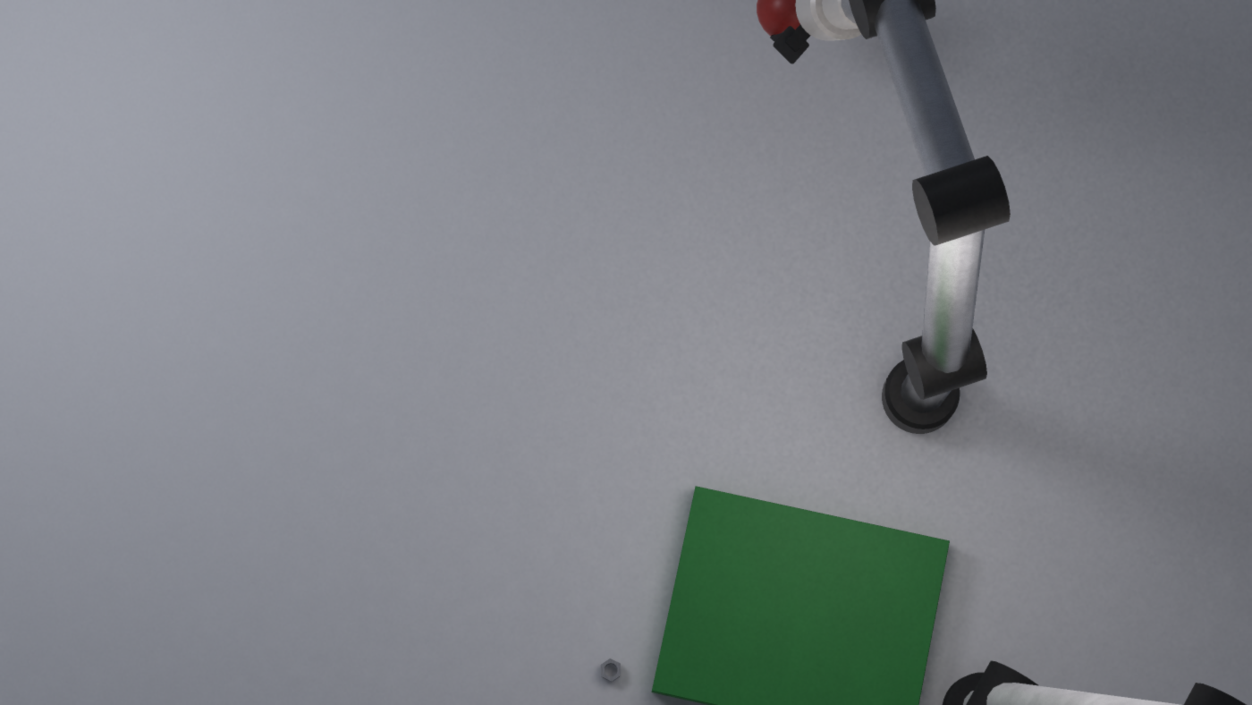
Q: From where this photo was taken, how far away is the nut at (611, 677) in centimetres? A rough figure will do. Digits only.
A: 216
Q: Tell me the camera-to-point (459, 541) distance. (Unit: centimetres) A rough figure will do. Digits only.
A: 219
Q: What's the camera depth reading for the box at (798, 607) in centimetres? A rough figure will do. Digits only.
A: 216
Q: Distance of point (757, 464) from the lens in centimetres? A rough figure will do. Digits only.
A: 221
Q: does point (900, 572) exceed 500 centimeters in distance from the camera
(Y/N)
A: N
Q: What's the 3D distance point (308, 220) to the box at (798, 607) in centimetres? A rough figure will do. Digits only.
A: 62
